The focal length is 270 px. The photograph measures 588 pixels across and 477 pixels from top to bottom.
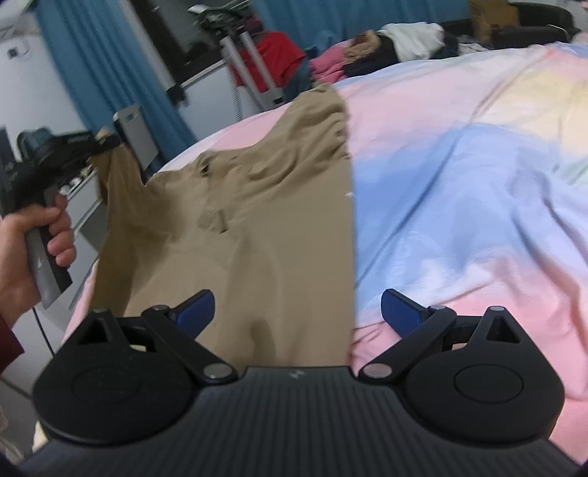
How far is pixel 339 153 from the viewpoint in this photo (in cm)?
34.1

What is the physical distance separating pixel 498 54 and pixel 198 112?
1693 millimetres

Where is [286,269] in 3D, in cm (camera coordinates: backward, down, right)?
(-23.0, 3.6, -1.0)

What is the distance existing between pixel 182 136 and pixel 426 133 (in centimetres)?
169.8

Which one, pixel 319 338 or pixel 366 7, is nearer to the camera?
pixel 319 338

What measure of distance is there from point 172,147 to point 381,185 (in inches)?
67.74

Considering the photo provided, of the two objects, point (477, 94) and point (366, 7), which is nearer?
point (477, 94)

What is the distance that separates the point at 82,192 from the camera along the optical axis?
1105 millimetres

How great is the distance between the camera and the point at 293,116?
354 millimetres

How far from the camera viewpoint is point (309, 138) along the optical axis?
345mm

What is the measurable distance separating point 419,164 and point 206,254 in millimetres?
261

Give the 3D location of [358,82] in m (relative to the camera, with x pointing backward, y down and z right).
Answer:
(-0.515, -0.311, 0.127)

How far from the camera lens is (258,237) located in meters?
0.282

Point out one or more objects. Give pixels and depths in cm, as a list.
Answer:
- bed (459, 176): 23.5 cm
- tan shirt (257, 219): 30.8 cm

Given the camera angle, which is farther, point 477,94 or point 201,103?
point 201,103

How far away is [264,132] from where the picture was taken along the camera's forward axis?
52.2 cm

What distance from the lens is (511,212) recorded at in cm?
17.9

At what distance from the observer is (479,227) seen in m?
0.187
